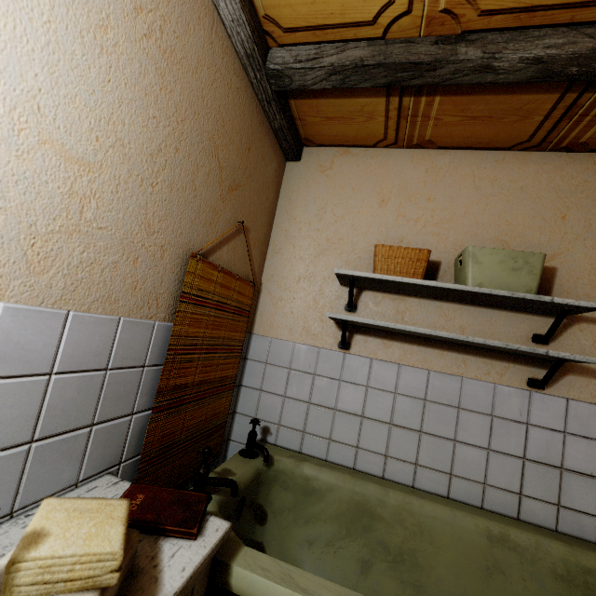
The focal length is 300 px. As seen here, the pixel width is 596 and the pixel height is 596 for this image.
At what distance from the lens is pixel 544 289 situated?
1739 mm

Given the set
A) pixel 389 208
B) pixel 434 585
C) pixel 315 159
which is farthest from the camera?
pixel 315 159

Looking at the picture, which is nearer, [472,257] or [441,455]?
[472,257]

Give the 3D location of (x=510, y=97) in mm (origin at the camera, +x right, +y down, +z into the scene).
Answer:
(1098, -1035, 1537)

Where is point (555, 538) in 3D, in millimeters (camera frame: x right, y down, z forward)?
(1272, 1190, 1473)

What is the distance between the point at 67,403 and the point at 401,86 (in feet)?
6.26

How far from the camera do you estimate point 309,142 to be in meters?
2.22

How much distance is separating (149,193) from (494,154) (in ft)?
6.81

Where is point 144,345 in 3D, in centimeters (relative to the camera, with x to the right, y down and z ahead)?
(-60, 18, 117)

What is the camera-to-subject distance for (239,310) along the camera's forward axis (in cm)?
185

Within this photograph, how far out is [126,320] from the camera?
1.06 m

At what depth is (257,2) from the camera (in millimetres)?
1321

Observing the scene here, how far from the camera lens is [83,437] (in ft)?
3.19

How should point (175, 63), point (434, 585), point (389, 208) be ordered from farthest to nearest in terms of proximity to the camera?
point (389, 208), point (434, 585), point (175, 63)

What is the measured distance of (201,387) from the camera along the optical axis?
1565 mm

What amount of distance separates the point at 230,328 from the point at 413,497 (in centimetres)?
138

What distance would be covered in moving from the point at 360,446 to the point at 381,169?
1.85 meters

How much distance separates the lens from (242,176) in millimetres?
1688

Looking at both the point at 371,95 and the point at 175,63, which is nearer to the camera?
the point at 175,63

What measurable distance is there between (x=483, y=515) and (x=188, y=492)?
1.53 metres

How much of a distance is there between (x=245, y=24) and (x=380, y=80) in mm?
666

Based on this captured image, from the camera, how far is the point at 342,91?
1.71 meters

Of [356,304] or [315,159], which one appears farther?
[315,159]
